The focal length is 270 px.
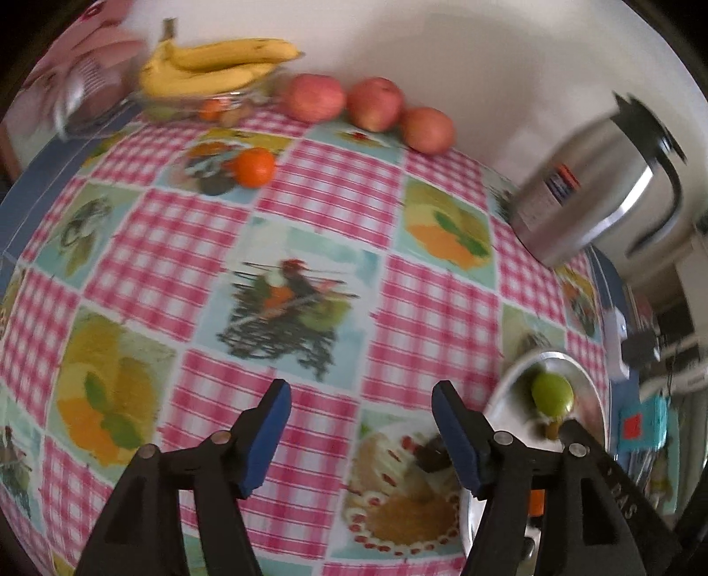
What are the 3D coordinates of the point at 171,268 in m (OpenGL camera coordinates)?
(-0.142, 0.032, -0.168)

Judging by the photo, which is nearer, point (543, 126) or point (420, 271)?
point (420, 271)

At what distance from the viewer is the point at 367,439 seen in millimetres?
165

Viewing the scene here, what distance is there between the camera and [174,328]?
0.508 feet

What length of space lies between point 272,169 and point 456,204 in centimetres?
20.0

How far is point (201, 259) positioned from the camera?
178mm

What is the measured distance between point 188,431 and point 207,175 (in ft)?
0.719

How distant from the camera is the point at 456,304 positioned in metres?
0.224

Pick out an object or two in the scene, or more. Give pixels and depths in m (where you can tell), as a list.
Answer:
- plate (508, 417): 0.197 m
- pink package (89, 66)
- glass bowl (194, 103)
- loose orange (254, 167): 0.189 m

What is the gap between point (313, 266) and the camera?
7.92 inches

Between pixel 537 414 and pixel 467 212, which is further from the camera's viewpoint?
pixel 467 212

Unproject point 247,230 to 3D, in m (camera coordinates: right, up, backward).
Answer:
(-0.089, 0.065, -0.197)

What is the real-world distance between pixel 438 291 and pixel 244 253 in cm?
16.0

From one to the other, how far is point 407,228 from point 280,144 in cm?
16.5

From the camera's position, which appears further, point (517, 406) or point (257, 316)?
point (517, 406)

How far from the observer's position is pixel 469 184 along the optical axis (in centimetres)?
30.8

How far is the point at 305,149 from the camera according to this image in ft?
0.814

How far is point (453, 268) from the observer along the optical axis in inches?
9.35
